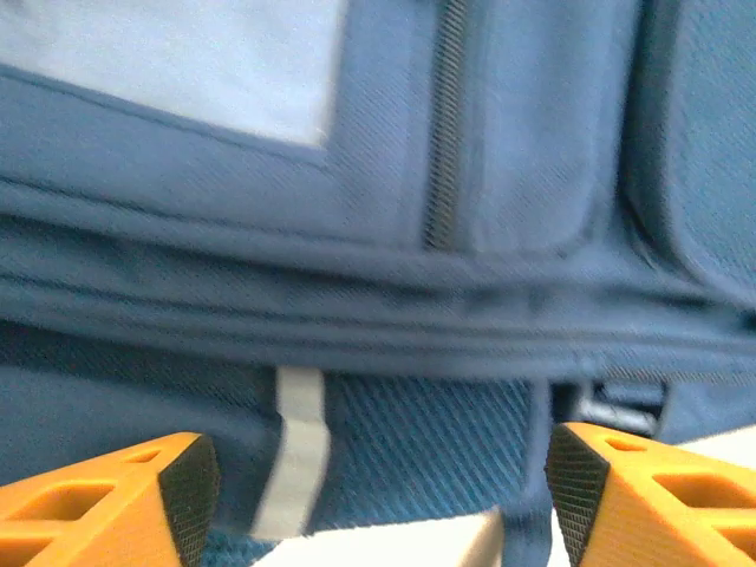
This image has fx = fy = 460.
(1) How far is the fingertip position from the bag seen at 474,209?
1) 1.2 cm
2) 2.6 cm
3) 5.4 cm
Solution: 3
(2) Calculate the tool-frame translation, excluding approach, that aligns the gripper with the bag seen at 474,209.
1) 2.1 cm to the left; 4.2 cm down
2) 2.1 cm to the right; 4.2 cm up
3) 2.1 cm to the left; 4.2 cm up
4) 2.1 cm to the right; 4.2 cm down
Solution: 2
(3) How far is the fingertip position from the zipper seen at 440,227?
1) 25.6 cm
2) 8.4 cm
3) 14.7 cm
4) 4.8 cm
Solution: 4
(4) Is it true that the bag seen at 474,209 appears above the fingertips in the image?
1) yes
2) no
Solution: 1
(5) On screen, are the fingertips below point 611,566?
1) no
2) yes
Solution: 1
